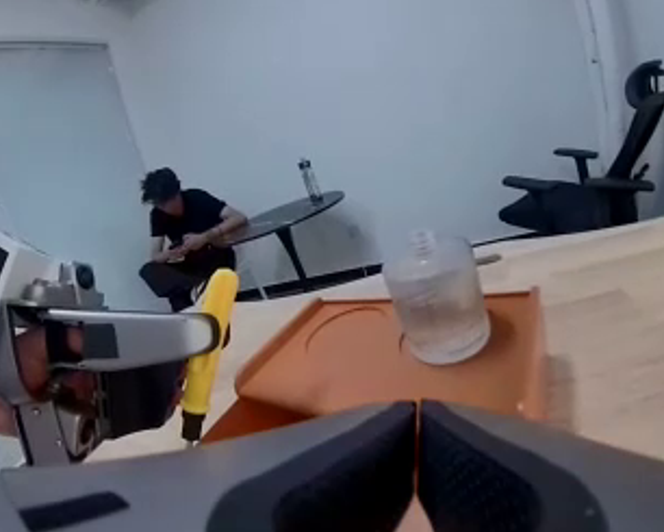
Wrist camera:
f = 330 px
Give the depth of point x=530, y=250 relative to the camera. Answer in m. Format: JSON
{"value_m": 0.45}
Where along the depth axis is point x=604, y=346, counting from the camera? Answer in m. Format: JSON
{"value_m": 0.23}
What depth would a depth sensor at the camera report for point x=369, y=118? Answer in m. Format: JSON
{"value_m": 1.90}
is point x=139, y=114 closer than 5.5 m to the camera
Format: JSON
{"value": true}
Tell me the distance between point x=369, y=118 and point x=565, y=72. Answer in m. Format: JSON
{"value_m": 1.21}
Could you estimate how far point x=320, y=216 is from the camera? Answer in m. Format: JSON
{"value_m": 2.31}
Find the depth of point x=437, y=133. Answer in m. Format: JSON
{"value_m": 1.80}
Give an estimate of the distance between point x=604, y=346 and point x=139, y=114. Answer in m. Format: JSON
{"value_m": 3.12}
